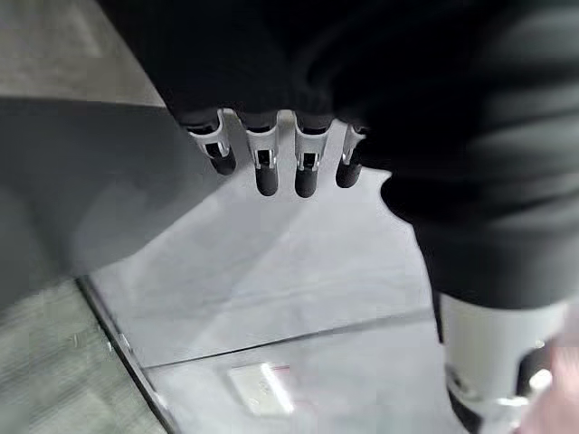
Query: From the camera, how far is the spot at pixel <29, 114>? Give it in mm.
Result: 97 mm
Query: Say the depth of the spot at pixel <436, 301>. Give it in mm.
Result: 97 mm
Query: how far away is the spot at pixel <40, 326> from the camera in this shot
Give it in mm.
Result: 604 mm
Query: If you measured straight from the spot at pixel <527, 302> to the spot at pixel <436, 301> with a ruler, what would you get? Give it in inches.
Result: 1.1 in
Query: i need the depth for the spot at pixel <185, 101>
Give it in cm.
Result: 8.9 cm
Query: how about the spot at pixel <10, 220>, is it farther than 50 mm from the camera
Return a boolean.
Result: true
